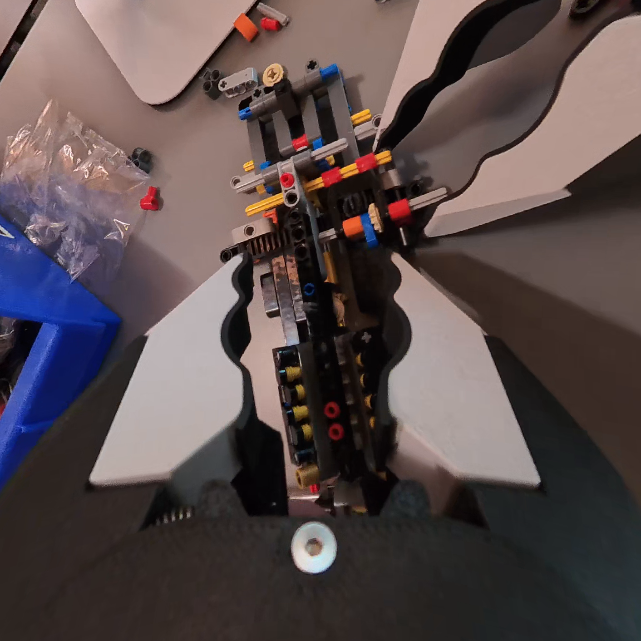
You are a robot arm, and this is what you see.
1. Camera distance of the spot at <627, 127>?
Estimated at 8.5 cm.
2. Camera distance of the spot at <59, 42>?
Estimated at 27.3 cm.
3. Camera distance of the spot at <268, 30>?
Estimated at 19.6 cm.
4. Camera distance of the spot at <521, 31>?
Estimated at 12.7 cm.
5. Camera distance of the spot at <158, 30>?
Estimated at 22.7 cm.
